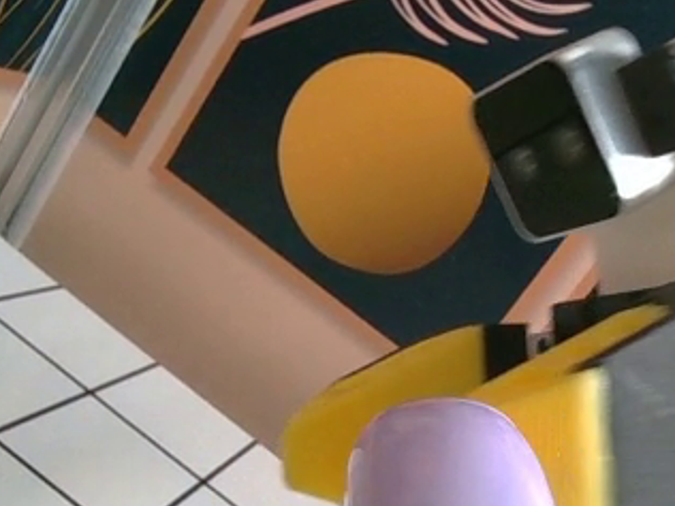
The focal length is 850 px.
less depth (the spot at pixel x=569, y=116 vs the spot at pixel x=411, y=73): The spot at pixel x=569, y=116
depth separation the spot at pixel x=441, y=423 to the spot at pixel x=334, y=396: 121 mm
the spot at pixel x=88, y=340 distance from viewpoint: 659 mm
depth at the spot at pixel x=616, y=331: 154 mm
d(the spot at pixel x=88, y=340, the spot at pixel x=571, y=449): 574 mm
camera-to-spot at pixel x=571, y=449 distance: 131 mm
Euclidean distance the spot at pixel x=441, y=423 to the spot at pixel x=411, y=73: 630 mm
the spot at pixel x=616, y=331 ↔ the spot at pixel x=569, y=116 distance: 66 mm
